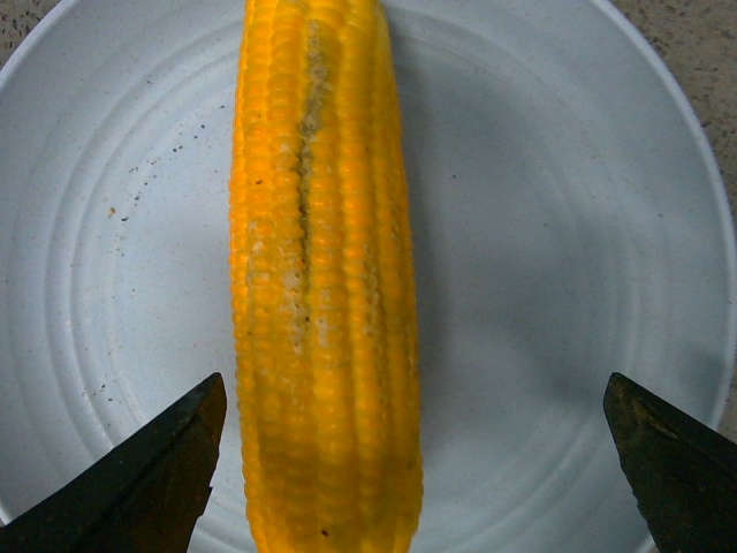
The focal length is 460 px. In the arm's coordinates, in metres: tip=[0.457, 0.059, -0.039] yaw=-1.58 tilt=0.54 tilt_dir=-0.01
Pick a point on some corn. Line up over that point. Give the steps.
Corn: at (326, 323)
Where the gripper would land: (403, 381)
Gap right in the image ≈ -0.017 m
Gap up in the image ≈ 0.014 m
Image right, in the arm's axes = (cos(yaw), sin(yaw)) = (cos(-1.58), sin(-1.58)) = (-0.009, -1.000)
Image up, in the arm's axes = (-sin(yaw), cos(yaw)) = (1.000, -0.009)
Move = gap right × image right + gap up × image up = -0.017 × (-0.009, -1.000) + 0.014 × (1.000, -0.009) = (0.014, 0.017) m
Goal = tip + move = (0.457, 0.059) + (0.014, 0.017) = (0.471, 0.076) m
Distance to move = √(0.014² + 0.017²) = 0.022 m
Lined up before the move (within 0.02 m)? 0.022 ≥ 0.02, so no
